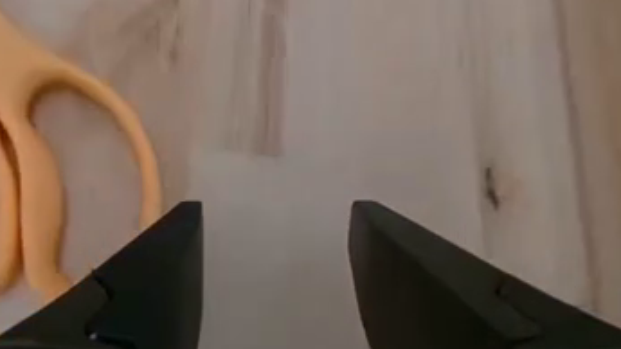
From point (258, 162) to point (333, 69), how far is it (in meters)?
0.033

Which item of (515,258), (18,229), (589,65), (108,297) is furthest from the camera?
(589,65)

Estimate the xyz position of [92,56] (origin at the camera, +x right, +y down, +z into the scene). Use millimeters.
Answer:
(-53, -29, 134)

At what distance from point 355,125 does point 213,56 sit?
3.9 cm

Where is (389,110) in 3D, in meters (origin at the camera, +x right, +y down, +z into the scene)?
(0.020, -0.017, 0.152)

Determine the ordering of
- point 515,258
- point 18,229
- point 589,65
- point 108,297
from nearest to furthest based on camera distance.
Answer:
point 108,297, point 18,229, point 515,258, point 589,65

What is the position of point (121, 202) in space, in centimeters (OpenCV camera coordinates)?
(-4.2, 0.6, 12.7)

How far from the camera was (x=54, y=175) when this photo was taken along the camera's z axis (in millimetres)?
122

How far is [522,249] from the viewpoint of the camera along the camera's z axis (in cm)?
15.1

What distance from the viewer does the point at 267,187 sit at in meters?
0.137

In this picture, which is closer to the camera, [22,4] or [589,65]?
[22,4]

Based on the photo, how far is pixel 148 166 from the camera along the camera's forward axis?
127mm

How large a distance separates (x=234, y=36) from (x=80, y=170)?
0.051m

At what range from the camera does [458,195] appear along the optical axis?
5.91 inches

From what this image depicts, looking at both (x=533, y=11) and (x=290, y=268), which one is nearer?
(x=290, y=268)

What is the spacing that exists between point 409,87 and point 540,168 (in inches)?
1.55

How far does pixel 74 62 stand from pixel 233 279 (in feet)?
0.209

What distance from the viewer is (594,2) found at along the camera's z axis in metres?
0.181

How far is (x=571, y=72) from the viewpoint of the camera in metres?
0.171

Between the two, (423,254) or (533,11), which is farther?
(533,11)

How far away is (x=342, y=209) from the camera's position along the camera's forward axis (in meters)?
0.141

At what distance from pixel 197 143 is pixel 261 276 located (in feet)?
0.112

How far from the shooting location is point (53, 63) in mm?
125
